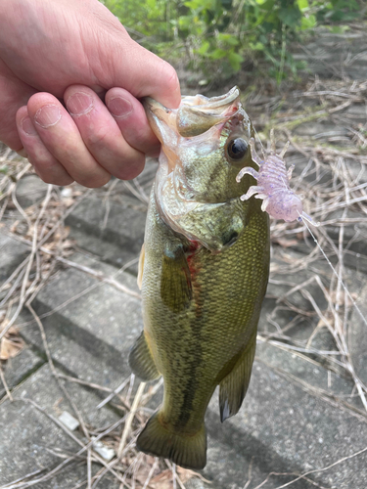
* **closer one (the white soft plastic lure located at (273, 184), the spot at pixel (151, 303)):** the white soft plastic lure located at (273, 184)
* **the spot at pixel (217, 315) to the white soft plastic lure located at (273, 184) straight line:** 0.108 m
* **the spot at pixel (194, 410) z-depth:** 0.368 m
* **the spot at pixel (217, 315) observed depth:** 0.331 m
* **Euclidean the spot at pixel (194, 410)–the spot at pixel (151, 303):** 0.099 m
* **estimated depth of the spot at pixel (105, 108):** 0.339 m
